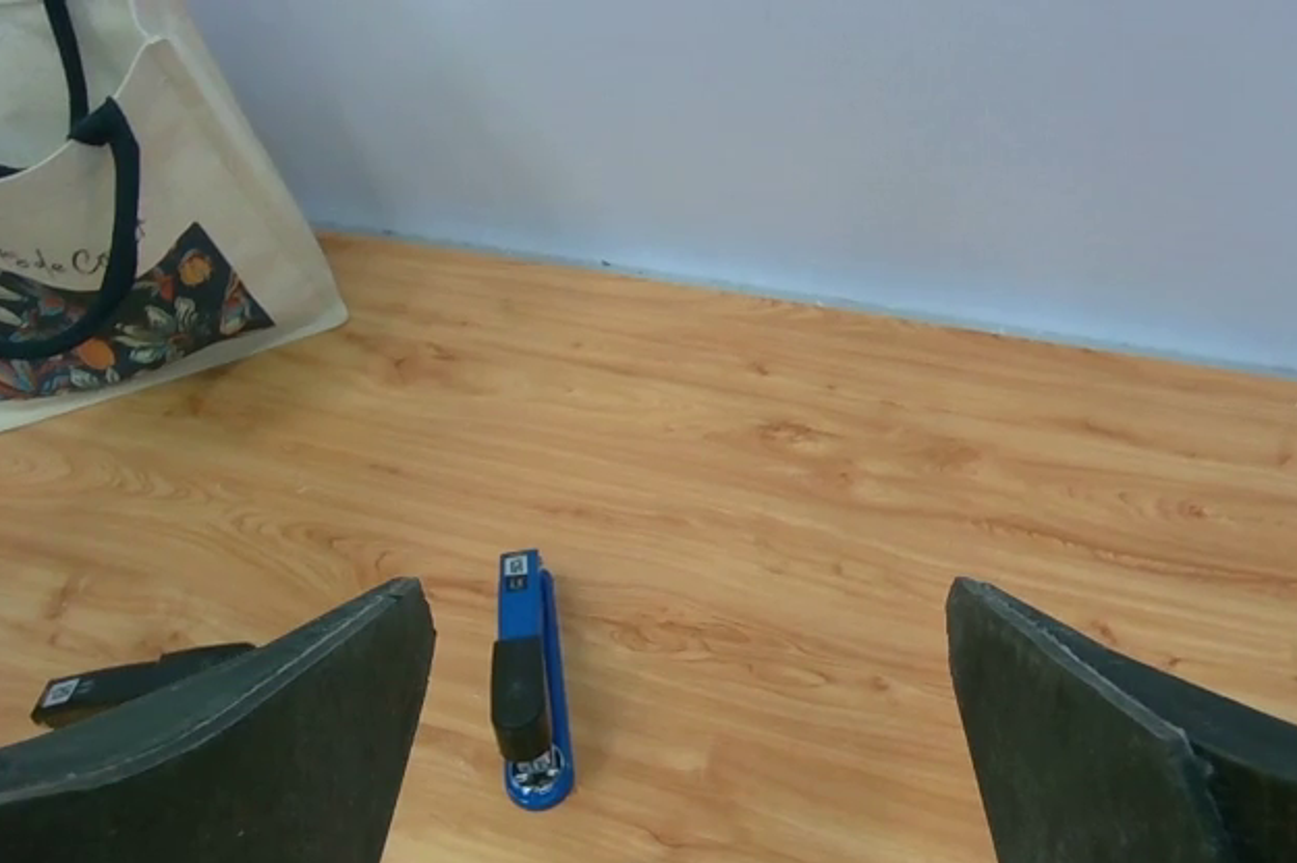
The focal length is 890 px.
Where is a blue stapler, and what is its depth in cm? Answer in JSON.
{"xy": [534, 735], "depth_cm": 43.4}
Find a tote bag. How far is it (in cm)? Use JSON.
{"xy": [75, 258], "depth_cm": 54.9}
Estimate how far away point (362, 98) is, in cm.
75.9
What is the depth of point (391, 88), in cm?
74.3
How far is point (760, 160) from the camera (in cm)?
69.2
